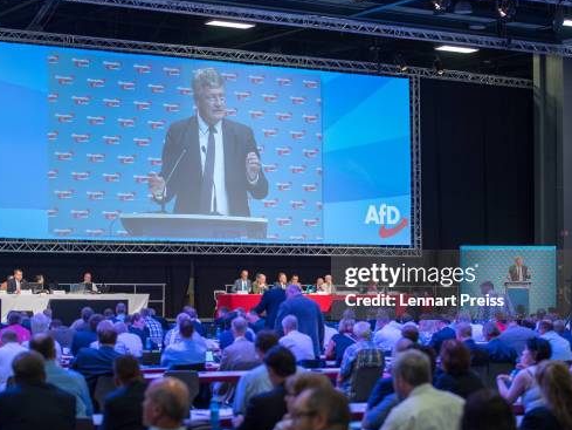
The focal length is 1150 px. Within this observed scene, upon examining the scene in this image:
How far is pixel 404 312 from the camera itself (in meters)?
18.5

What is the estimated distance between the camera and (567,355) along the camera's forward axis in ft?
37.8

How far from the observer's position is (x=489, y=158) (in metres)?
26.0

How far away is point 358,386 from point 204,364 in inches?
74.9

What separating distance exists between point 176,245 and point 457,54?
8540 mm

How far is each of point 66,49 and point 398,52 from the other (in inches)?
310

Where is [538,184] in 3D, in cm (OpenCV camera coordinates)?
(547, -66, 2501)

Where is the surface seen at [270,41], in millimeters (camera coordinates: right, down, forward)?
(-316, -3604, 23937)

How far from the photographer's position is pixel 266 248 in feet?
72.7

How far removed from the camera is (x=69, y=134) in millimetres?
20115

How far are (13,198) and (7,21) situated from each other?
379 centimetres

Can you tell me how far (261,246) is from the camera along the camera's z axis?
2203 centimetres

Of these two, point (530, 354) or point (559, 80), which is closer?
point (530, 354)

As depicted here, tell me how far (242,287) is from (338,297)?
253 cm

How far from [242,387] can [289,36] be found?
57.4 ft

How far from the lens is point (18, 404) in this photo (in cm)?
539

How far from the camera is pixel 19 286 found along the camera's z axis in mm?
18597

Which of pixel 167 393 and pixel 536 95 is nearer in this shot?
pixel 167 393

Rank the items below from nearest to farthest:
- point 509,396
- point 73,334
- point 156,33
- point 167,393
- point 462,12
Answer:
point 167,393 < point 509,396 < point 73,334 < point 462,12 < point 156,33

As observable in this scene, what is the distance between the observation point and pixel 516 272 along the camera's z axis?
20.1 meters

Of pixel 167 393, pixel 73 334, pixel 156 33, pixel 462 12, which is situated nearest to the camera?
pixel 167 393

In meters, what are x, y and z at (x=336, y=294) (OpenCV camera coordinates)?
(0.87, 1.38, 19.97)
